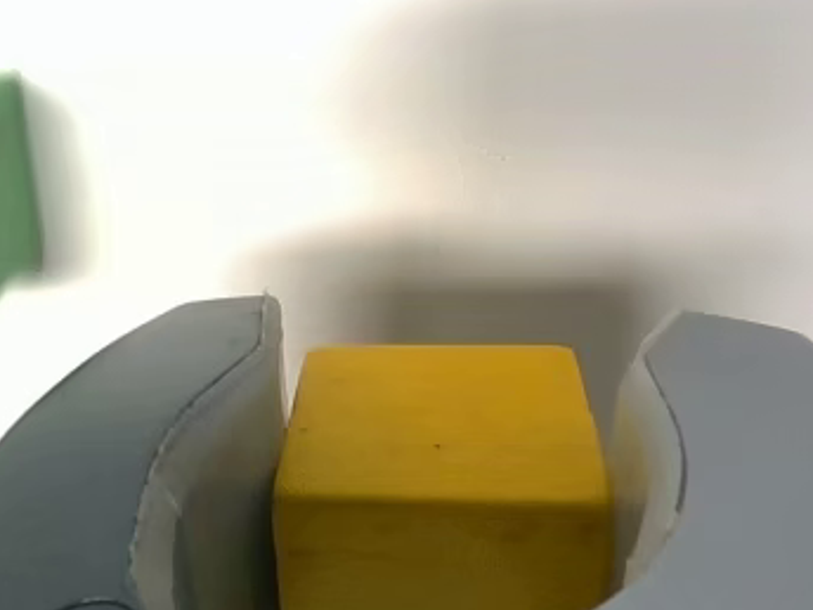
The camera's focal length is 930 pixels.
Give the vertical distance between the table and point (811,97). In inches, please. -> 0.0
